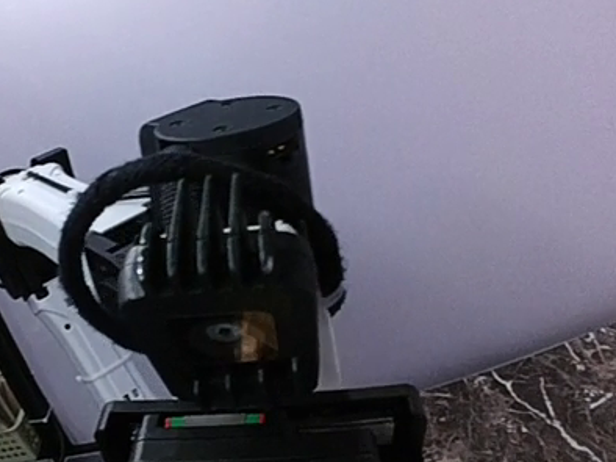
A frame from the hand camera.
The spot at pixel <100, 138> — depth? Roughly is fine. 59 centimeters
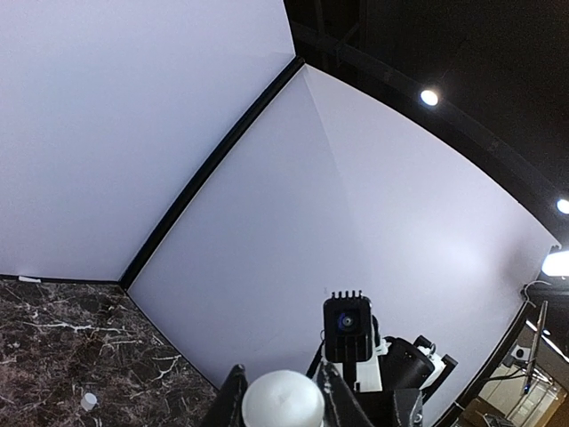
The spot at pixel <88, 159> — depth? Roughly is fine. 56 centimeters
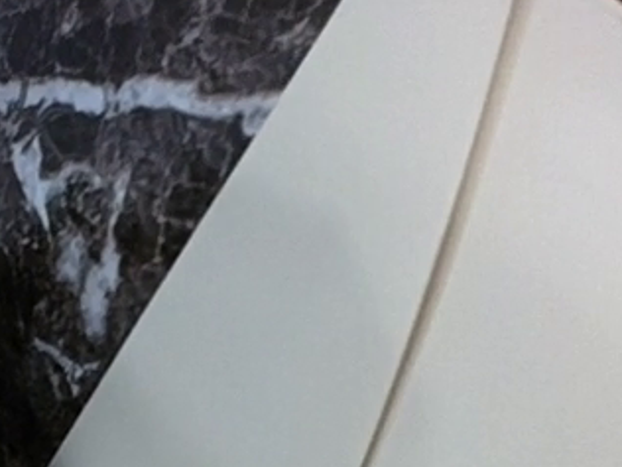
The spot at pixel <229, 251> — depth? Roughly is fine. 9 centimeters
